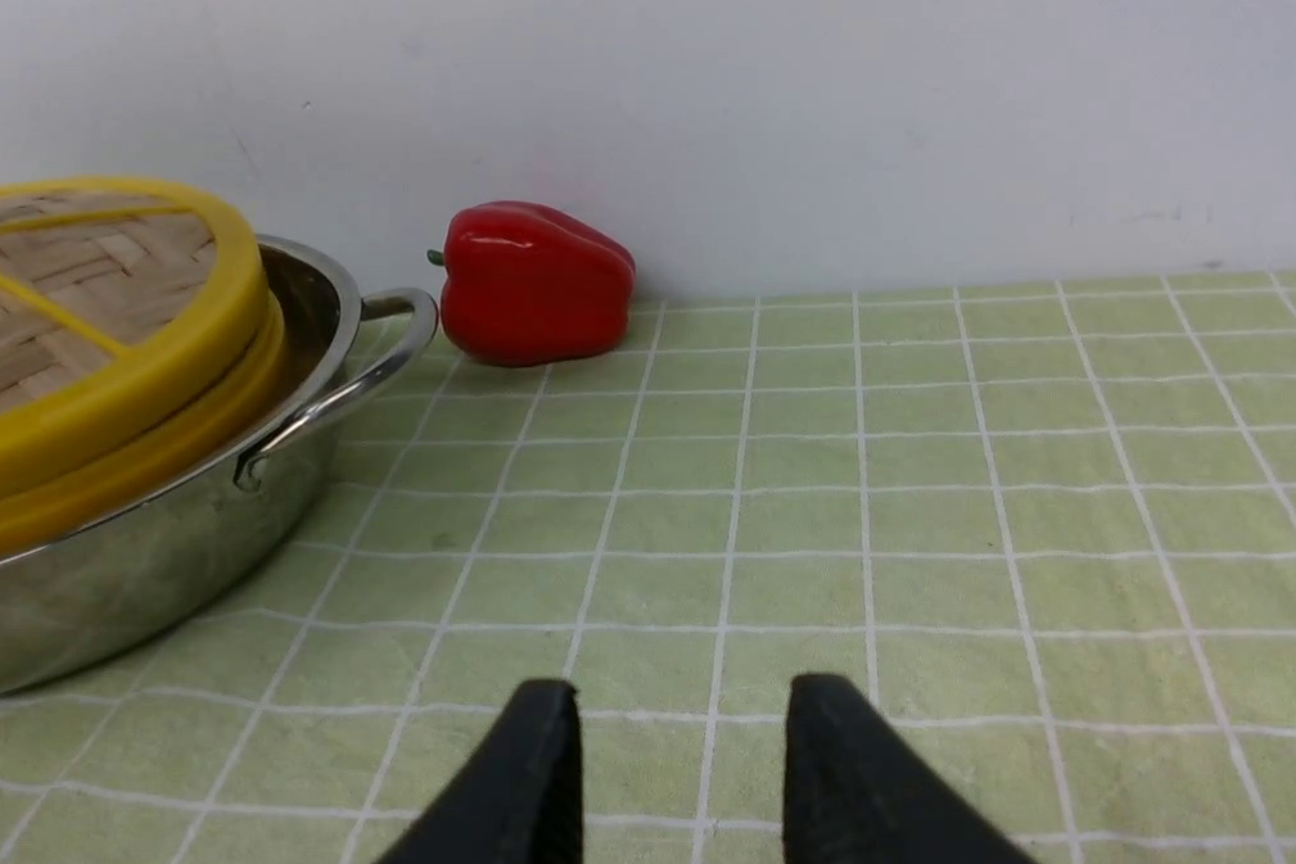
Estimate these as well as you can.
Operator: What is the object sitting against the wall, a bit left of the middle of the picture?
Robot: It is a red bell pepper.
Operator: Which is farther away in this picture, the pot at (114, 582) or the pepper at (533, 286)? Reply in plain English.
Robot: The pepper is the farther one.
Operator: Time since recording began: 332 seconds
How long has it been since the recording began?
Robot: 332 seconds
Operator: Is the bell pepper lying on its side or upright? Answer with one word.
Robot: Sideways
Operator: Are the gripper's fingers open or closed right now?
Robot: They are open.
